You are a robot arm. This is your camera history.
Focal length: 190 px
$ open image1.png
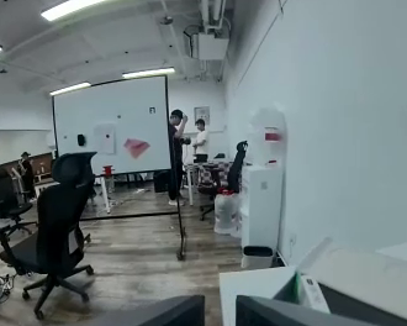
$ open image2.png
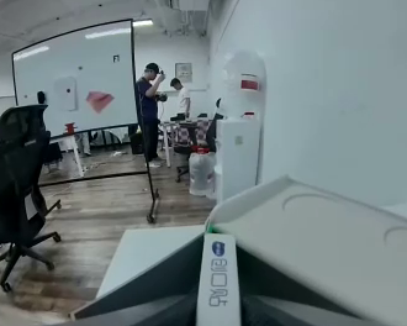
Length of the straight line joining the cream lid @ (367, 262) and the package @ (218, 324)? 0.10 m
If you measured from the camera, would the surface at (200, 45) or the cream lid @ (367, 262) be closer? the cream lid @ (367, 262)
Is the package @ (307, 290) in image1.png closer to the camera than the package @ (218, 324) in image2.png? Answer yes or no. no
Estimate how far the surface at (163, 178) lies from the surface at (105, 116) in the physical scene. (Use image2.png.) 1.23 m
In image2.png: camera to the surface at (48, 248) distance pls 1.20 m
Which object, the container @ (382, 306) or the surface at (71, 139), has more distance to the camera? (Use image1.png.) the surface at (71, 139)
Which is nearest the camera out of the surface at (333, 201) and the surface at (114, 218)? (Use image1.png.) the surface at (333, 201)
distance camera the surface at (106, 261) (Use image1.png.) 1.55 m
